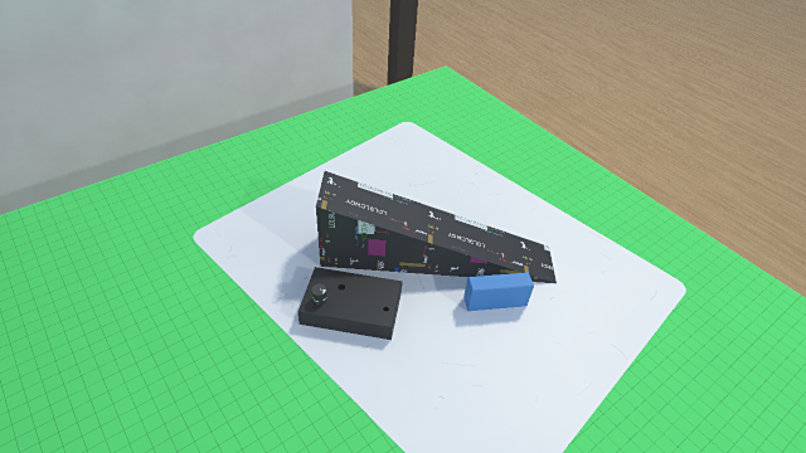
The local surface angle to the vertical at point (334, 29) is 0 degrees.
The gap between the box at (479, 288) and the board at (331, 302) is 2 inches.
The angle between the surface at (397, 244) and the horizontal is 90 degrees.
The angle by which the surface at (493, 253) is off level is 19 degrees.
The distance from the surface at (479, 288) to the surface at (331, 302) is 4 inches.
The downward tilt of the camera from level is 44 degrees.
